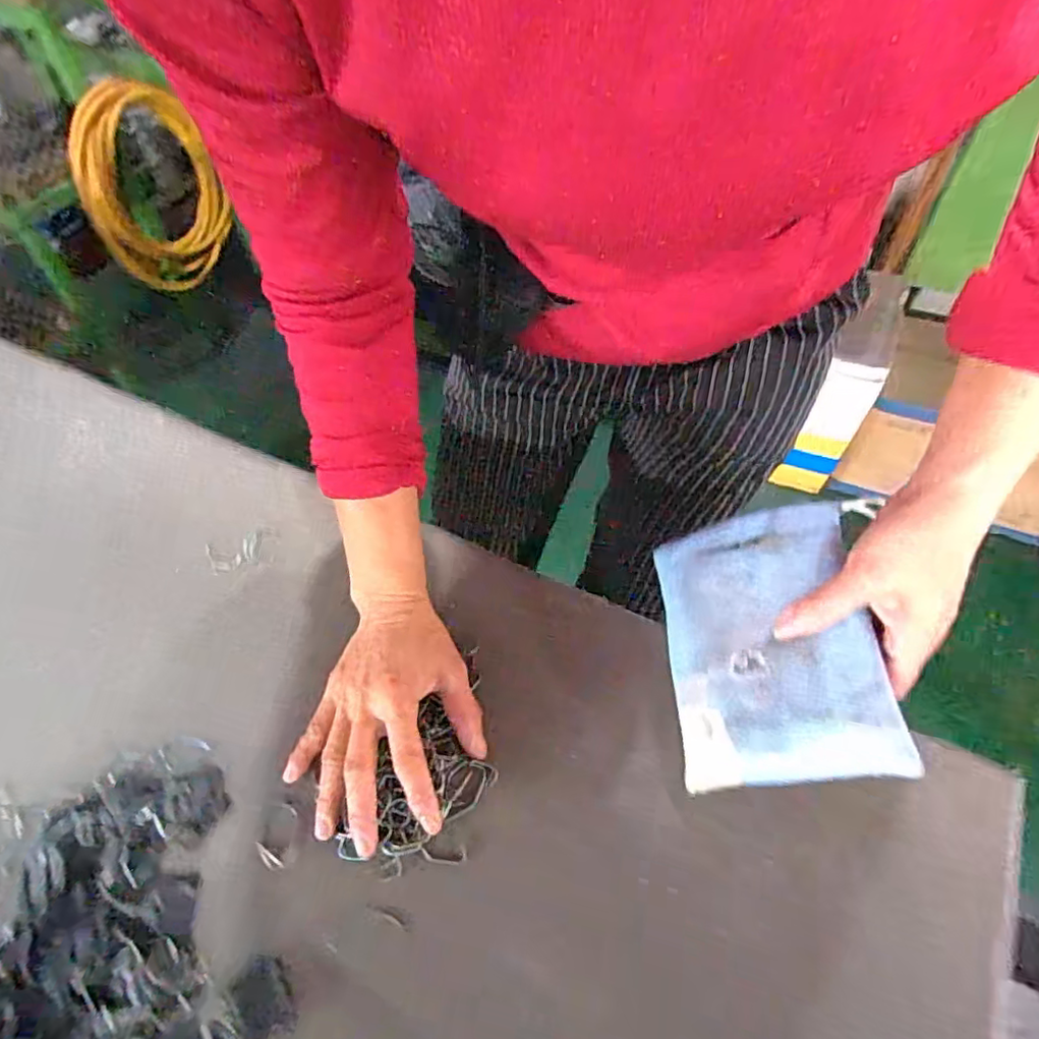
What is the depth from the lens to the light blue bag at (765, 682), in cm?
36.9
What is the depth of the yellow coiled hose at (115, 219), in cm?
139.8
